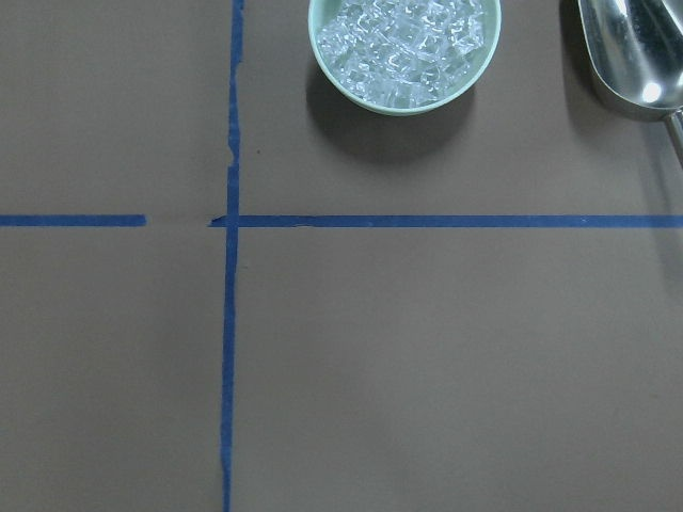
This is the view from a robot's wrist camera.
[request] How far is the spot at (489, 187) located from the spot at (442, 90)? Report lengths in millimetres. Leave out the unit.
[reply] 87
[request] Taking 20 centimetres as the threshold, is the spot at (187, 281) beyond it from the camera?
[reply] yes
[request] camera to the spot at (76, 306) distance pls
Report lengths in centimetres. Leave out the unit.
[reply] 40.8
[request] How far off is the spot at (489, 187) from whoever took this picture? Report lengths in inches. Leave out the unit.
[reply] 15.7
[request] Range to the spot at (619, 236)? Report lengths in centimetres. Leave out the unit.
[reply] 39.2
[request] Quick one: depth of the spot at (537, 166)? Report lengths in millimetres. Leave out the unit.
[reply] 396
